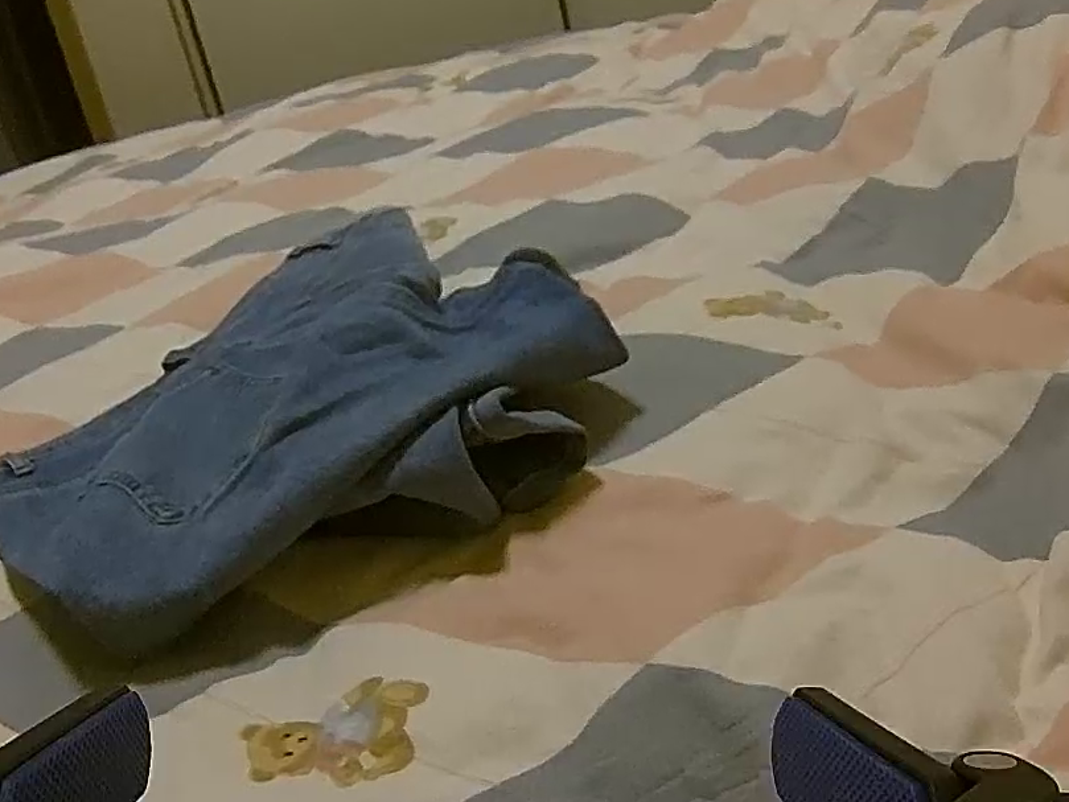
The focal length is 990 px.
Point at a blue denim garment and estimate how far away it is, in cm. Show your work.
Pixel: (341, 393)
Edges: (31, 583), (581, 290)
Size in the image = sqrt((581 - 31)^2 + (583 - 290)^2) = 623 px
Physical size ≈ 29.4 cm
Distance from the camera = focal length * physical size / size in the image = 990 * 29.4 / 623 = 46.7 cm
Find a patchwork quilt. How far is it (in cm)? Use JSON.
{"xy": [1068, 393], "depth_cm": 40.8}
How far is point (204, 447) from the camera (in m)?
0.495
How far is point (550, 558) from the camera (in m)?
0.416
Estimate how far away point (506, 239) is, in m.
0.748
